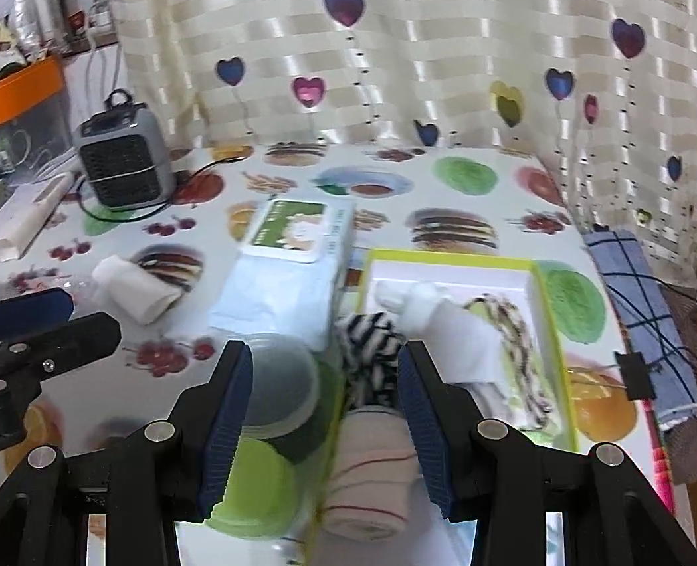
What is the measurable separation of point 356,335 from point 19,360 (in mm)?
180

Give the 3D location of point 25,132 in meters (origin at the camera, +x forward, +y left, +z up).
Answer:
(0.568, 0.623, 0.280)

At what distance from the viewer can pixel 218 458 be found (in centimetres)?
8.1

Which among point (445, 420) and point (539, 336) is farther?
point (539, 336)

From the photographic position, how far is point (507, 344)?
253 mm

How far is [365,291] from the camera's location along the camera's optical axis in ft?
1.095

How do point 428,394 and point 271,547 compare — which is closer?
point 428,394

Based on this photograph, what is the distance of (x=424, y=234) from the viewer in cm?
43.3

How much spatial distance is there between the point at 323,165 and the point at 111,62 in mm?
478

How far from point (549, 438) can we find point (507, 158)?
1.475ft

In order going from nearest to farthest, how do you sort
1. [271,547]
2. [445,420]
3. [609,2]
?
[445,420] → [271,547] → [609,2]

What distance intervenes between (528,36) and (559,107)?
4.43 inches

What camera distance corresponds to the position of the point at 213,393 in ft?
0.306

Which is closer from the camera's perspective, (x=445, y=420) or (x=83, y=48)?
(x=445, y=420)

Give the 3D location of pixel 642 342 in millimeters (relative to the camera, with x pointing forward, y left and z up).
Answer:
(514, -461, -102)

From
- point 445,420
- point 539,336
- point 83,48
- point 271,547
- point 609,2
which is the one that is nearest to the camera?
point 445,420

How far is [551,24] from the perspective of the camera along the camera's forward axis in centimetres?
43.0

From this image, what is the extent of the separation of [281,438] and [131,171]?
0.383 metres

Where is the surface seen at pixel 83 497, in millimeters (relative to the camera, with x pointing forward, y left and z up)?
(62, 53, -46)

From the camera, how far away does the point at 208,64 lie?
541 millimetres

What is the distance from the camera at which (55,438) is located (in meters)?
0.247

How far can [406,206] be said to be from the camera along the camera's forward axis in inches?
18.55

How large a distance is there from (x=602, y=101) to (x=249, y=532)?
0.720 m
